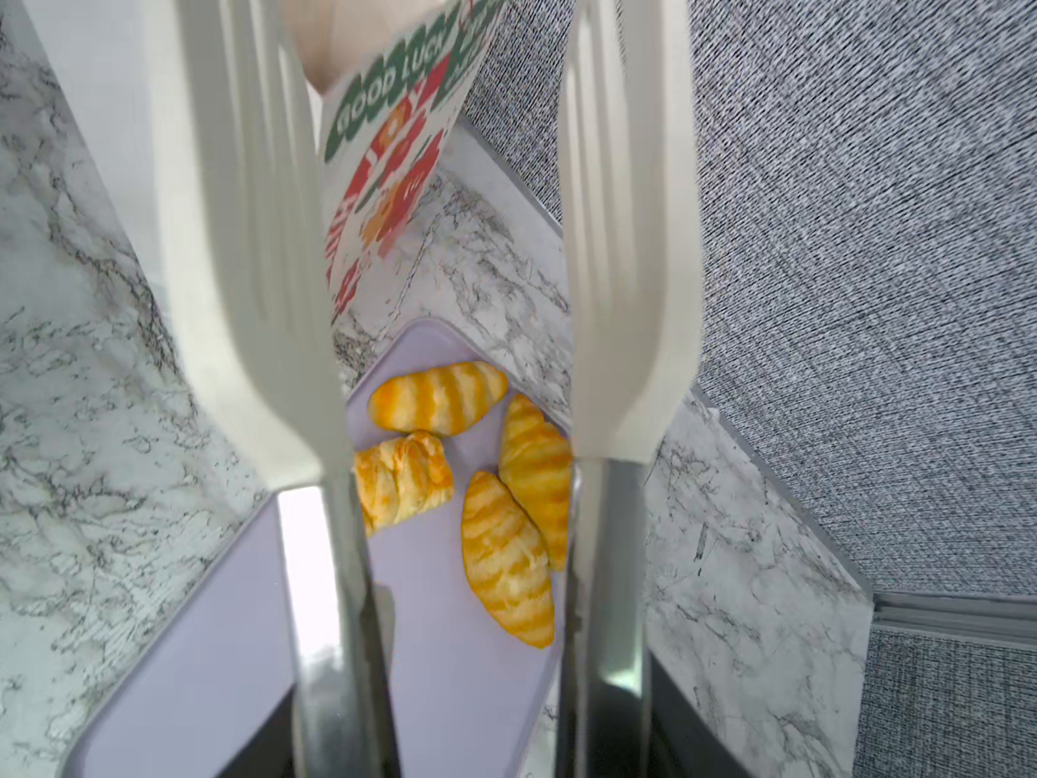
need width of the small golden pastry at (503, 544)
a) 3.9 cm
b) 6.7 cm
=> b
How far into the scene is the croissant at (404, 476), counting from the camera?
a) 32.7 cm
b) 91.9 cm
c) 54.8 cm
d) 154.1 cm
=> a
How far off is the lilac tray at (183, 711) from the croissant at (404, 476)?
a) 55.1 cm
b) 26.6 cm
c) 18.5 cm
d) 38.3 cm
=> c
